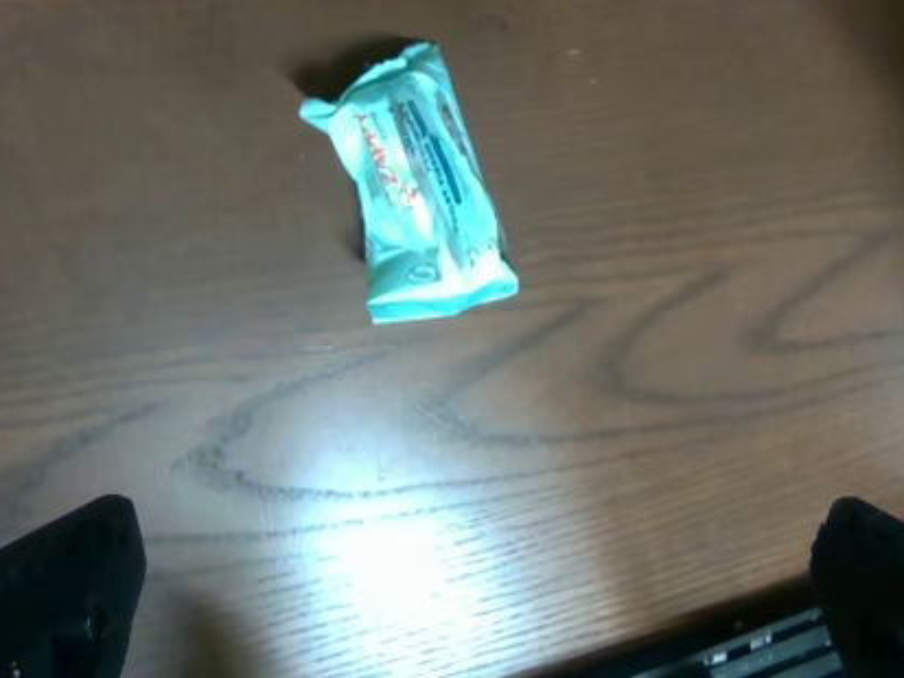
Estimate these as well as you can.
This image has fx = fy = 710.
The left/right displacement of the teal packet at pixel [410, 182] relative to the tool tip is 2.7 cm left.
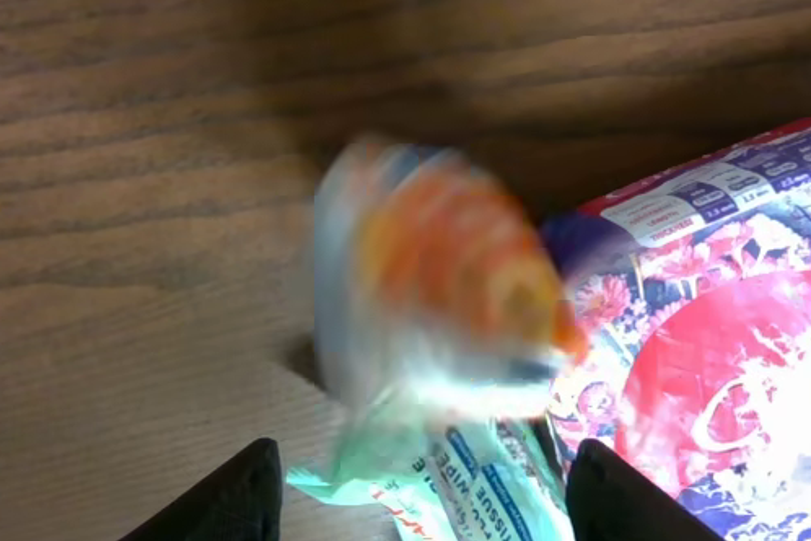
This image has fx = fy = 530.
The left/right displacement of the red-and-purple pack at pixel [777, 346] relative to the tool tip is 8.6 cm right.
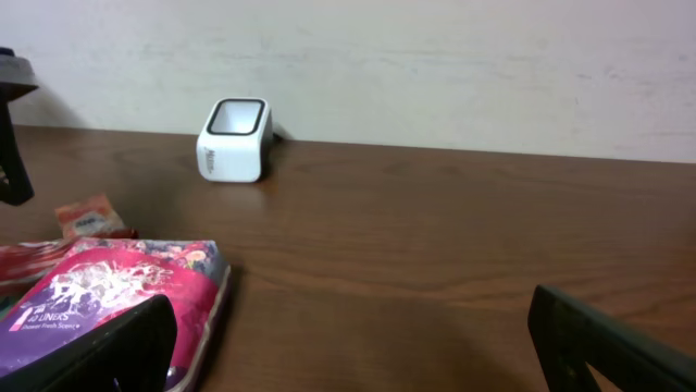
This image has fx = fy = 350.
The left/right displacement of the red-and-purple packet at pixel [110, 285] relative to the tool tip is 16.2 cm left.
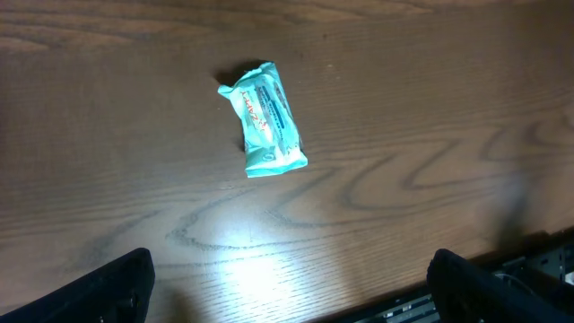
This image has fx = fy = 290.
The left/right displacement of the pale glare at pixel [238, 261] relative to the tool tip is 6.3 cm left.
